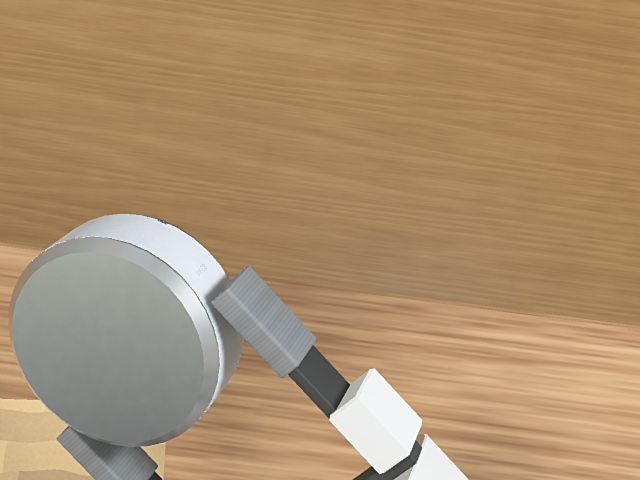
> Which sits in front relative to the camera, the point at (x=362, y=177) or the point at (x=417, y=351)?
I'd say the point at (x=417, y=351).
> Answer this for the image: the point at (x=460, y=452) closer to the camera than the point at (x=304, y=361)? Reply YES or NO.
NO
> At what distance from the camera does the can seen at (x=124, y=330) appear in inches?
Roughly 16.3in from the viewpoint.
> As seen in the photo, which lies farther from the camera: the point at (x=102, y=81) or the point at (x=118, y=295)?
The more distant is the point at (x=102, y=81).
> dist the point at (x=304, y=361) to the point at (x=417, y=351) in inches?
It comes to 5.4in.
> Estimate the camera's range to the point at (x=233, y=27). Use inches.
Estimated at 59.7in.
